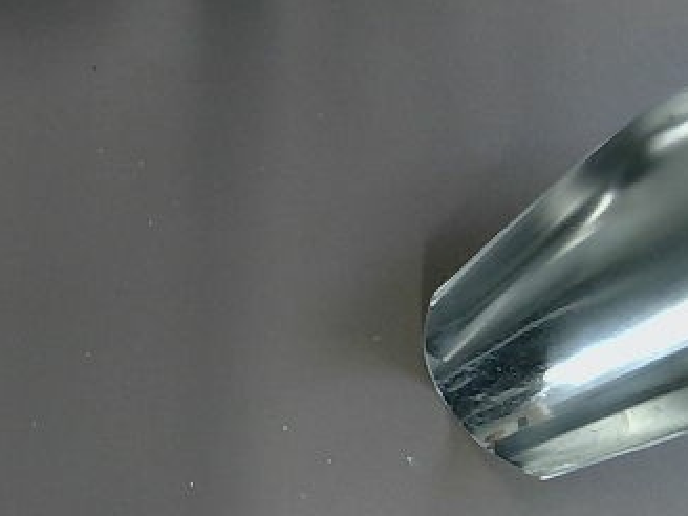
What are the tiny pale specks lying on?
The specks are lying on the flat grey surface.
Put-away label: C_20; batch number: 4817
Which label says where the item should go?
The item should go to C_20.
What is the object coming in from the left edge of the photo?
It comes in from the right edge.
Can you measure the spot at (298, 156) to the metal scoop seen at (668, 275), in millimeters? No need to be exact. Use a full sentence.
Taking depth into account, the spot at (298, 156) and the metal scoop seen at (668, 275) are 126 millimetres apart.
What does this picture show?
A shiny, curved metal piece that looks like a scoop comes in from one side over a plain grey surface.
